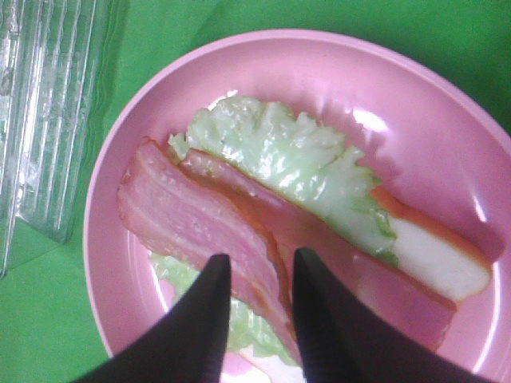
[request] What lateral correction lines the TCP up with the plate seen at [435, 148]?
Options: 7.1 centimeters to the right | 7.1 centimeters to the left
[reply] 7.1 centimeters to the right
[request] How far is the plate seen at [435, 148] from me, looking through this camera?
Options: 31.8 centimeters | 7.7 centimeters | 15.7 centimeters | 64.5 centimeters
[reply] 15.7 centimeters
